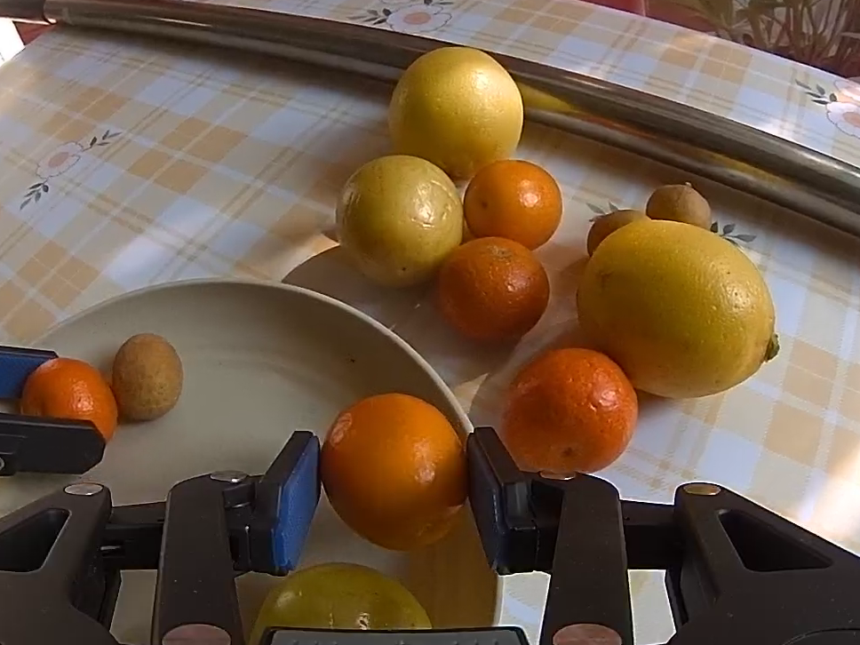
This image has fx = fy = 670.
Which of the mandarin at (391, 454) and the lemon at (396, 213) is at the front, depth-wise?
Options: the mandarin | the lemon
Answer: the mandarin
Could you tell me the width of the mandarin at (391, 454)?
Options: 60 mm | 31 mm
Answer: 31 mm
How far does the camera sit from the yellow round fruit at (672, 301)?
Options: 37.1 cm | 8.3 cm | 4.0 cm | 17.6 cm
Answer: 17.6 cm
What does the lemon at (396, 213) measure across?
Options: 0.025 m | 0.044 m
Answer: 0.044 m
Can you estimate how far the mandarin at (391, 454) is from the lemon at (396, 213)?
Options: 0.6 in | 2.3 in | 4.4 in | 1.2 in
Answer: 4.4 in
